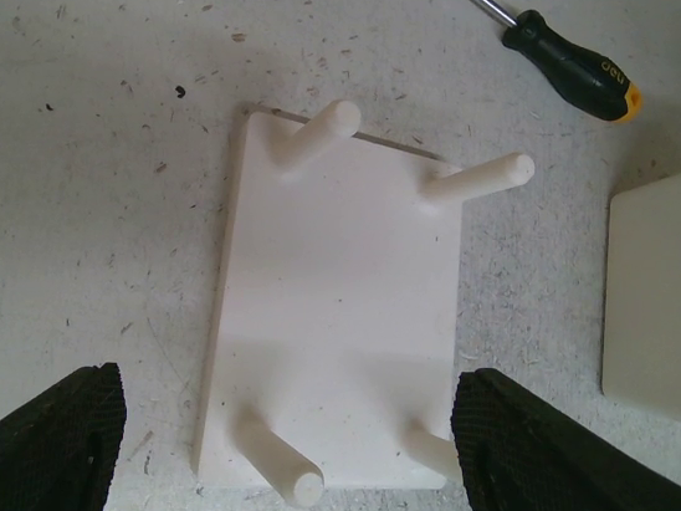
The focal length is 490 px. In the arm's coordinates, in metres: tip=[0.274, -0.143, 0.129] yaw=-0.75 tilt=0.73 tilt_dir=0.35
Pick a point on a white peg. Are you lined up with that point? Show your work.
White peg: at (508, 170)
Spot straight below the gripper: (190, 356)
Gap right in the picture: about 0.112 m
Gap up in the picture: about 0.072 m
Picture right, in the arm's axes = (cos(yaw), sin(yaw)) = (cos(-0.75), sin(-0.75)) = (0.732, -0.682)
Picture up, in the arm's axes = (-sin(yaw), cos(yaw)) = (0.682, 0.732)
Move = gap right * picture right + gap up * picture up = 0.112 * (0.732, -0.682) + 0.072 * (0.682, 0.732) = (0.131, -0.024) m
Goal = tip + move = (0.274, -0.143) + (0.131, -0.024) = (0.405, -0.167) m
Distance to move = sqrt(0.131^2 + (-0.024)^2) = 0.133 m
Lined up (within 0.02 m)? 0.133 >= 0.02, so no
